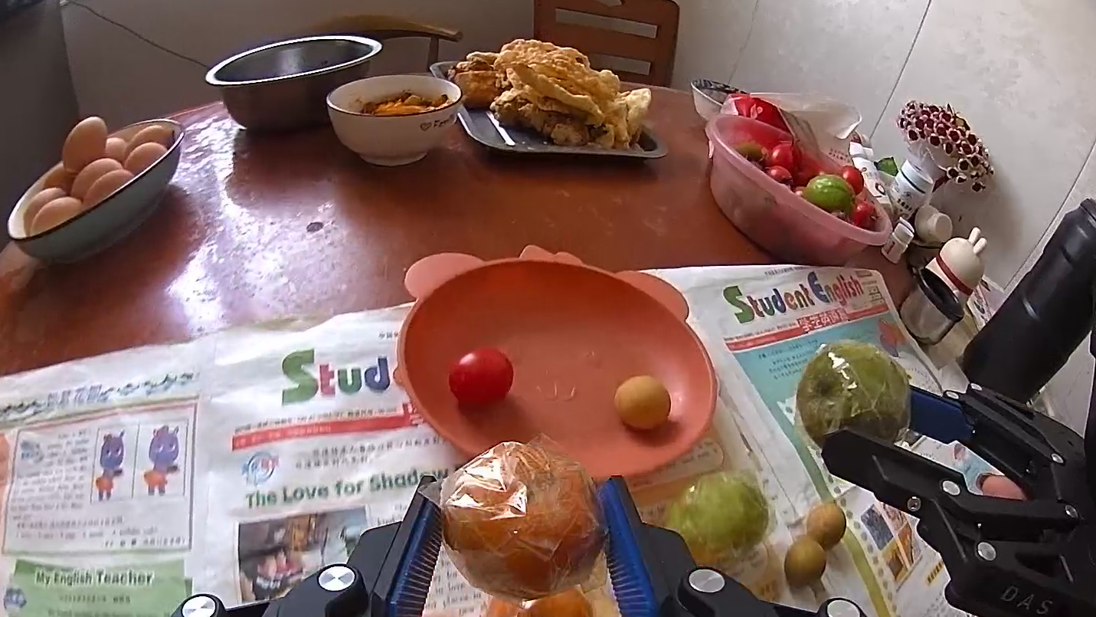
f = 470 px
estimated depth of the round wooden table at [305, 250] (cm) = 28
estimated depth of the green fruit at [853, 392] (cm) = 13
estimated depth of the small yellow fruit at [642, 405] (cm) = 22
estimated depth of the white bowl at [397, 119] (cm) = 31
estimated depth of the steel bowl at [294, 77] (cm) = 32
estimated depth of the orange plate at [581, 342] (cm) = 26
3D dist the small yellow fruit at [642, 405] to the orange plate at [581, 342] (cm) = 6
the red tomato at [482, 376] camera depth (cm) = 21
